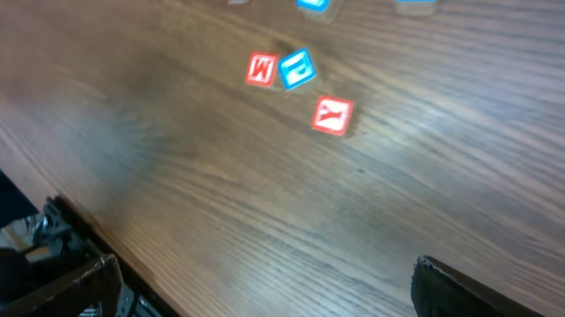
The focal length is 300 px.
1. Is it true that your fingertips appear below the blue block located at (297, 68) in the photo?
Yes.
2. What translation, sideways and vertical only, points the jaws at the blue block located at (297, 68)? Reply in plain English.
To face the blue block located at (297, 68) head-on, the hand should translate 28 mm to the right and 35 mm up.
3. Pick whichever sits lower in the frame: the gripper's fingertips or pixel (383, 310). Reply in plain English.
In the frame, pixel (383, 310) appears lower than the gripper's fingertips.
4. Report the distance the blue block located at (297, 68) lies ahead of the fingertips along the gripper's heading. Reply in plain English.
Depth-wise, along the approach, the blue block located at (297, 68) lies in front of the fingers by 211 mm.
